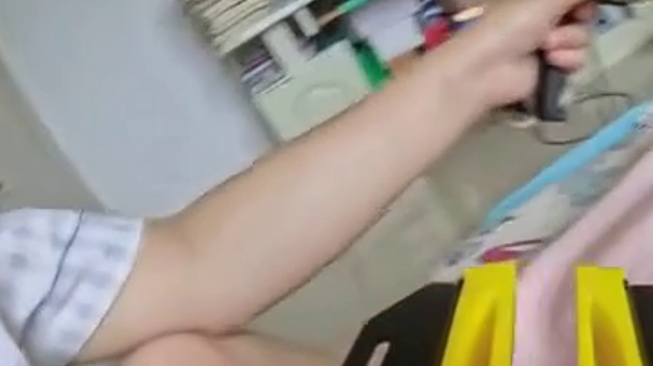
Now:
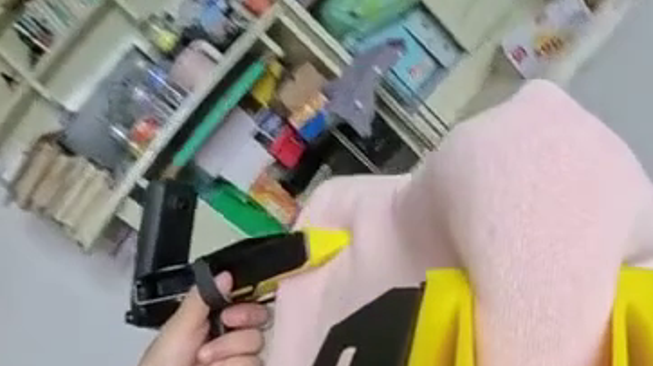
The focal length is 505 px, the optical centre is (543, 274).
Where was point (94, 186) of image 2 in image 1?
[256, 0]
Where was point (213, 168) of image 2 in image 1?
[364, 30]
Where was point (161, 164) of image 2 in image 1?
[324, 5]
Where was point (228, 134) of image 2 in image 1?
[391, 4]
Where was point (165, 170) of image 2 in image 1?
[326, 12]
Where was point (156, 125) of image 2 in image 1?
out of view
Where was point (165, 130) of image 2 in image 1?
out of view
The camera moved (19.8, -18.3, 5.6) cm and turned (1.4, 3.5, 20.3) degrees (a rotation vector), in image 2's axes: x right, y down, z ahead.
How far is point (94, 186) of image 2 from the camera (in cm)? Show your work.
Same point in image 1: (256, 0)
Lens distortion: too large to triangulate
Depth by eye ≈ 127.4 cm
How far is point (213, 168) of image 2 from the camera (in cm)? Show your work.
Same point in image 1: (364, 30)
Lens distortion: too large to triangulate
Depth by eye ≈ 169.1 cm
